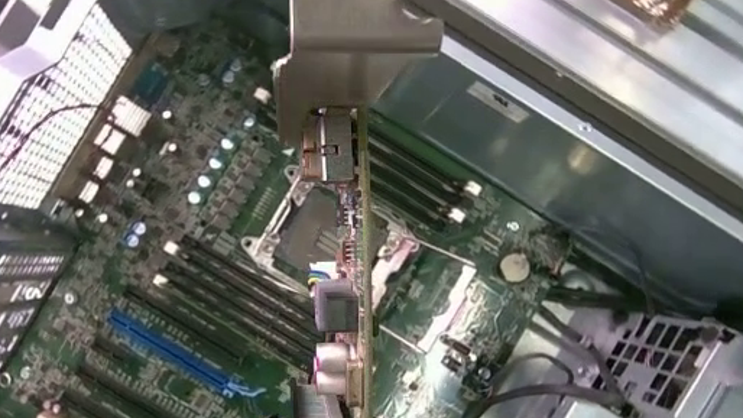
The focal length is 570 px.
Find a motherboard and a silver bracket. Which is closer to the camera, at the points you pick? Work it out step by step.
Motherboard: at (172, 340), depth ≈ 37.8 cm
Silver bracket: at (354, 38), depth ≈ 9.8 cm
Depths: 9.8 < 37.8
Answer: silver bracket
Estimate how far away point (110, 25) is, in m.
0.298
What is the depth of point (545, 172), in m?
0.306
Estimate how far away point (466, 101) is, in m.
0.279
